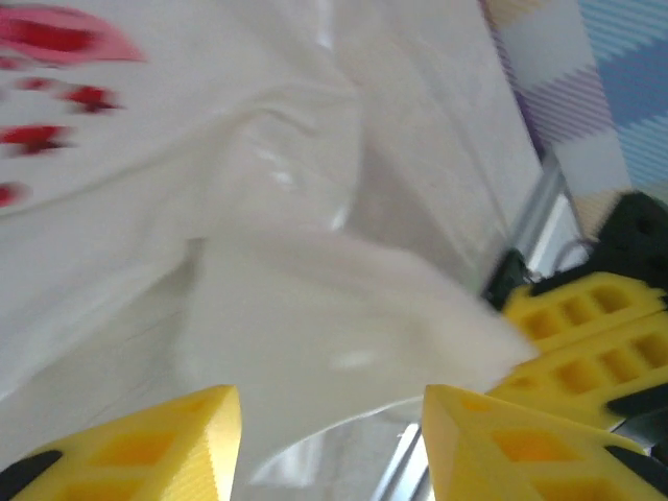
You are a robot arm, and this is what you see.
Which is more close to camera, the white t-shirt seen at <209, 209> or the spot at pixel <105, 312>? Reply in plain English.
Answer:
Closer: the spot at pixel <105, 312>
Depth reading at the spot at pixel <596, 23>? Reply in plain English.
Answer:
About 457 mm from the camera.
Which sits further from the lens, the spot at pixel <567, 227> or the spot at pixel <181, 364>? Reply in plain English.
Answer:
It would be the spot at pixel <567, 227>.
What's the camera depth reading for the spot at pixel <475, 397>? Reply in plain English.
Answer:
Looks like 82 mm.
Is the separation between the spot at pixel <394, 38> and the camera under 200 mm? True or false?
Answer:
False.
